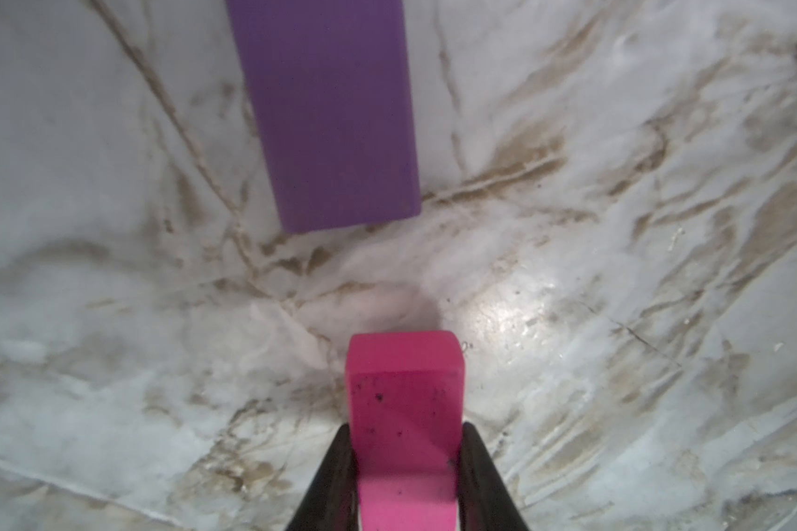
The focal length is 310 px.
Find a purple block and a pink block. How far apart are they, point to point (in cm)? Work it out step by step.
Purple block: at (318, 24), depth: about 5.4 cm
Pink block: at (402, 368), depth: about 7.5 cm
Gap across the image: about 6.4 cm
Depth gap = 7.5 - 5.4 = 2.1 cm
Distance = sqrt(gap across the image^2 + depth gap^2) = sqrt(6.4^2 + 2.1^2) = 6.7 cm
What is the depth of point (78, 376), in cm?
9.1
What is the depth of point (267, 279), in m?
0.084
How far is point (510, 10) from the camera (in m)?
0.066
